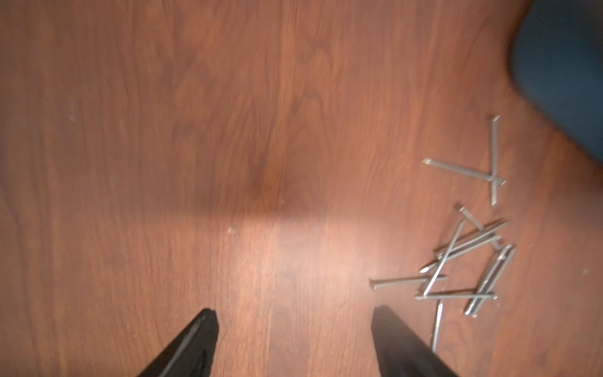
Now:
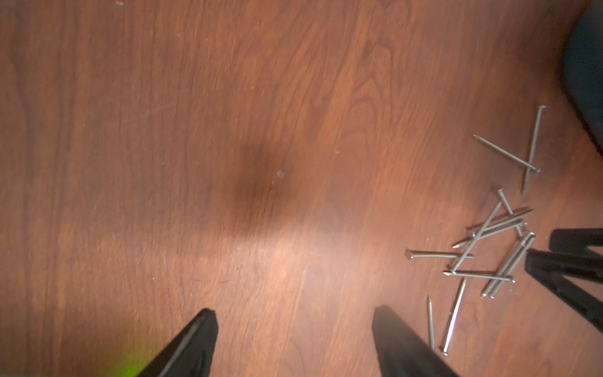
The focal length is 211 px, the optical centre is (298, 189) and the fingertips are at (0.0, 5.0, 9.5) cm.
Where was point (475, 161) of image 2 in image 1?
[429, 183]
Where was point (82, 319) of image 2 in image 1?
[81, 375]
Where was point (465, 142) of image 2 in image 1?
[416, 168]
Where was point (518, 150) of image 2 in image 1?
[479, 164]
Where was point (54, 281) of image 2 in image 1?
[56, 347]
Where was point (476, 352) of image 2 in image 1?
[470, 370]
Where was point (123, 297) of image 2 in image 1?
[112, 353]
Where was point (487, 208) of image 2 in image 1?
[453, 227]
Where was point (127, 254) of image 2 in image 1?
[110, 318]
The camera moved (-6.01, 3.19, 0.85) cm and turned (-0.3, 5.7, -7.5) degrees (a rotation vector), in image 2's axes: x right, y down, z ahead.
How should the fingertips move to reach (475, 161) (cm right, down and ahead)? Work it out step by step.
Match in image 1: (429, 183)
Lens distortion: small
With the camera's turn undone = (429, 183) rotated by (0.3, -5.7, 7.5) degrees = (401, 197)
Parallax in x = 401 - 475 = -74 px
Pixels from centre = 401 - 298 = 103 px
Depth = (focal length · move right - pixels from centre · move ahead) / parallax = (211 · (-6.01) - 103 · 0.85) / (-74) = (-1268.11 - 87.55) / (-74) = -1355.66 / (-74) = 18.3 cm
Right of the camera = (x - centre x) · depth / focal length = (475 - 298) · 18.3 / 211 = 15.4 cm
Down from the camera = (y - centre y) · depth / focal length = (161 - 189) · 18.3 / 211 = -2.4 cm
From the fingertips = (right, down, depth) - fingertips = (15.4, -2.4, 18.3) - (0.0, 5.0, 9.5) = (15.4, -7.4, 8.8) cm
Is that point where the fingertips would close? no
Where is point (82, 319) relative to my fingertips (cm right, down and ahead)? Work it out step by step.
Match in image 1: (81, 375)
Lens distortion: small
With the camera's turn undone = (81, 375) rotated by (0.3, -5.7, 7.5) degrees = (7, 361)
Parallax in x = 7 - 82 = -75 px
Pixels from centre = 7 - 298 = -291 px
Depth = (focal length · move right - pixels from centre · move ahead) / parallax = (211 · (-6.01) - (-291) · 0.85) / (-75) = (-1268.11 - (-247.35)) / (-75) = -1020.76 / (-75) = 13.6 cm
Right of the camera ≈ -14.0 cm
Down from the camera ≈ 7.9 cm
From the fingertips = (right, down, depth) - fingertips = (-14.0, 7.9, 13.6) - (0.0, 5.0, 9.5) = (-14.0, 2.9, 4.1) cm
Is that point where the fingertips would close? no
